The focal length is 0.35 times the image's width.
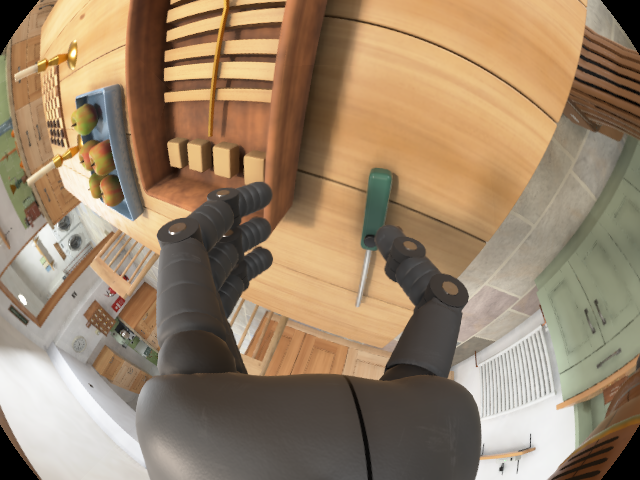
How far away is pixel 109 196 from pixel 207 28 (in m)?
0.399

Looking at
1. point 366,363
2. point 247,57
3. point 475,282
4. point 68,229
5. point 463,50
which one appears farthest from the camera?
point 68,229

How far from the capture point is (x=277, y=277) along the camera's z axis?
392 millimetres

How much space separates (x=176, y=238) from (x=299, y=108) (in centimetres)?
16.7

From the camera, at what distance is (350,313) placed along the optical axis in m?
0.401

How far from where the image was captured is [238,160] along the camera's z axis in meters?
0.245

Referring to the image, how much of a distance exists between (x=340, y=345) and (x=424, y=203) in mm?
2093

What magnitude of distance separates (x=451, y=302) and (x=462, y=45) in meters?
0.215

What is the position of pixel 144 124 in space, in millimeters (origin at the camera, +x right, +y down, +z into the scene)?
(-230, -151, 199)

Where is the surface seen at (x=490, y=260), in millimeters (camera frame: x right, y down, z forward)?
(1020, 123, 1056)

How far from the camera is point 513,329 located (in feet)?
4.440

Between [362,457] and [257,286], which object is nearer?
[362,457]

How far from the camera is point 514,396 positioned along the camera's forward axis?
0.924m

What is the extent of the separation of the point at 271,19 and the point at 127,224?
65.2 cm

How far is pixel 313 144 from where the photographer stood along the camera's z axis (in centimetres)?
22.4

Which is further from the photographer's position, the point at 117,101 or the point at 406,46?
the point at 117,101

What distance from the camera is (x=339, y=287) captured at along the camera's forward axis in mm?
362

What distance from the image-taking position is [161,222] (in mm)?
407

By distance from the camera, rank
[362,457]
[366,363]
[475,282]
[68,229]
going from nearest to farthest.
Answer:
[362,457] → [475,282] → [366,363] → [68,229]

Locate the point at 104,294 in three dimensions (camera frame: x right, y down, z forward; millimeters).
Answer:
(-3280, 830, 2179)

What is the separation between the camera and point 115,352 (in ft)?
8.285

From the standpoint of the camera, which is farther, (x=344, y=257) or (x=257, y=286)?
(x=257, y=286)

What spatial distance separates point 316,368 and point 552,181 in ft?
7.324
